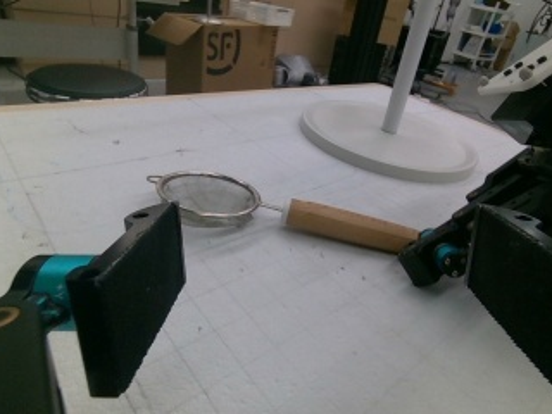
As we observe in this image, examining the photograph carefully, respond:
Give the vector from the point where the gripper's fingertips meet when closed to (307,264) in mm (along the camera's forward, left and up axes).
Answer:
(122, -6, -29)

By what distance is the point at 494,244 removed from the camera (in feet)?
0.293

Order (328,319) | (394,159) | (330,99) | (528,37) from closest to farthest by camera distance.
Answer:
(328,319)
(394,159)
(330,99)
(528,37)

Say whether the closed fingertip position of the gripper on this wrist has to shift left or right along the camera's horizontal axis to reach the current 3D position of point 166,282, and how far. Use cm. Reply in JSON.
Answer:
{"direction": "left", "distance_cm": 4.0}

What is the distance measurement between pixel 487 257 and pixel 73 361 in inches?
6.37

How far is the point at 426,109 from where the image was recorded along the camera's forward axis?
62.1 centimetres

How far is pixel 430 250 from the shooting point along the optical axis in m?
0.222

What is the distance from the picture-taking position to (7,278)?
0.630ft

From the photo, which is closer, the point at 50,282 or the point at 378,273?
the point at 50,282

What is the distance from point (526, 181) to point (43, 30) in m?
1.943

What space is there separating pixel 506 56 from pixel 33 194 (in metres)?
4.395

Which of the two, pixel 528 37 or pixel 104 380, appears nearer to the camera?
pixel 104 380

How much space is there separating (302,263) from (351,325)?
5.2 cm

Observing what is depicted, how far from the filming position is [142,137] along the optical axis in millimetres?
357

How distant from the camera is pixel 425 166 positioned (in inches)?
14.49

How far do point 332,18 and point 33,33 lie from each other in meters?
2.099

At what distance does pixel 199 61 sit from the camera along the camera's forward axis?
1746mm

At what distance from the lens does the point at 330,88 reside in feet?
2.073

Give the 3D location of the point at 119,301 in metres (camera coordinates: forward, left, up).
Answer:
(0.069, 0.028, -0.017)

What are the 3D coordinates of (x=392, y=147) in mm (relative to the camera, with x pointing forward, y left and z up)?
(399, -126, 64)

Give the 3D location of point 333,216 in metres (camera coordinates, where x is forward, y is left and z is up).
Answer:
(0.252, -0.039, -0.006)

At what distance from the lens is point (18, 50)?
1.597 metres

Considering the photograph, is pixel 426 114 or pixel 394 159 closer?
pixel 394 159

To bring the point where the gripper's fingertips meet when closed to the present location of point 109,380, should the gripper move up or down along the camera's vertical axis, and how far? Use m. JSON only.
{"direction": "down", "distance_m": 0.023}

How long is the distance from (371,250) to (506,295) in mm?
172

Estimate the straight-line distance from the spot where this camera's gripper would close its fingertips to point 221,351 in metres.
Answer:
0.093

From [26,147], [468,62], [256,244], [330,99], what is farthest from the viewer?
[468,62]
